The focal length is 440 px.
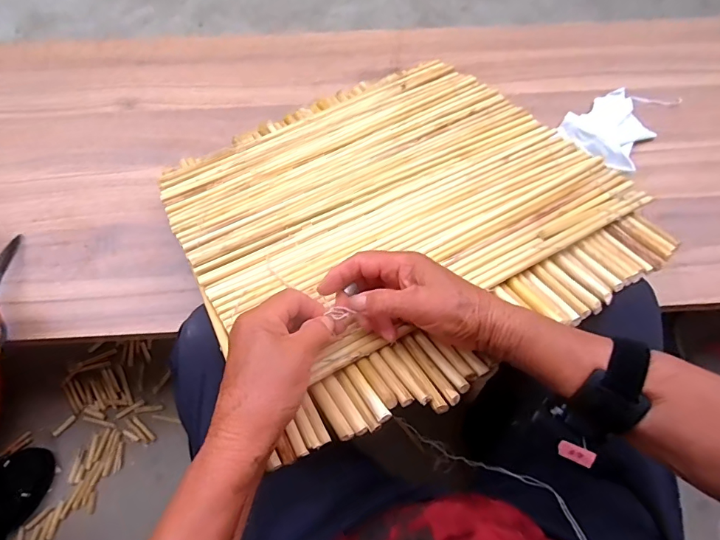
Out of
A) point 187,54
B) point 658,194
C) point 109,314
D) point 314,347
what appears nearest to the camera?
point 314,347

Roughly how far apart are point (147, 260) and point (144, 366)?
0.296 m

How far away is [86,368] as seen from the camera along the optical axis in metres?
0.744

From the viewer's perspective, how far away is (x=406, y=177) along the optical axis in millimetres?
504

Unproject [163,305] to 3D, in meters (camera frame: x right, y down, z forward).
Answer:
(-0.244, 0.044, 0.530)

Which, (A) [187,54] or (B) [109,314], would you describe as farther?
(A) [187,54]

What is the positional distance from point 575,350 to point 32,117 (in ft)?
2.456

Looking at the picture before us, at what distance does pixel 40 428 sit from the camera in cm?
69.6

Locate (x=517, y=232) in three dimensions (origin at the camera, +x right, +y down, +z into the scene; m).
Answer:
(0.157, -0.037, 0.449)

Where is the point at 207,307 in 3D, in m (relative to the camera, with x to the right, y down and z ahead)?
(-0.142, 0.035, 0.400)

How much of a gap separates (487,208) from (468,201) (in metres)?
0.023

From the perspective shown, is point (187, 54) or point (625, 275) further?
point (187, 54)

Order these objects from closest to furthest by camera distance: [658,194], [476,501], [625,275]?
[476,501]
[625,275]
[658,194]

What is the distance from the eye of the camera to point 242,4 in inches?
44.09

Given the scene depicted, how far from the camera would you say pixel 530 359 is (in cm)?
30.6

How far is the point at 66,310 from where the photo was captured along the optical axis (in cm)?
51.4

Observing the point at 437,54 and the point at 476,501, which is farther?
the point at 437,54

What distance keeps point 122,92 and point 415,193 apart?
47.8 centimetres

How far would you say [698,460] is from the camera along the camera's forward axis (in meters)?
0.272

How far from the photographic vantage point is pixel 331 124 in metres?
0.573

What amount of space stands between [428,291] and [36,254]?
1.709ft

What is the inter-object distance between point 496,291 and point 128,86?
1.983 feet

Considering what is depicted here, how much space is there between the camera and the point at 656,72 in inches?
27.51
